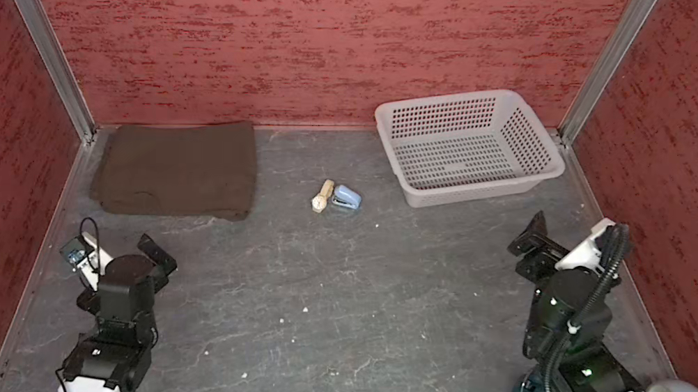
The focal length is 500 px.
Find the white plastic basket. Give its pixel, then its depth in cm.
(492, 138), 121.4 cm
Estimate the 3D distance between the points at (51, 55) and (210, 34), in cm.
34.5
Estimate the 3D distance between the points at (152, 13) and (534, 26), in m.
0.79
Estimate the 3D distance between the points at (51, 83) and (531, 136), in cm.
107.6
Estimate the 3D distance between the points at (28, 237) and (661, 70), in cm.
128.8
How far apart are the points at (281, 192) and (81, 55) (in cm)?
53.4
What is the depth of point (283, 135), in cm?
123.5
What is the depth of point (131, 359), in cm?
59.5
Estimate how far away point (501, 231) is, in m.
1.06
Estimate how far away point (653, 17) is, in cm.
98.5
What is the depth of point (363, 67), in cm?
112.9
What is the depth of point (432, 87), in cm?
117.0
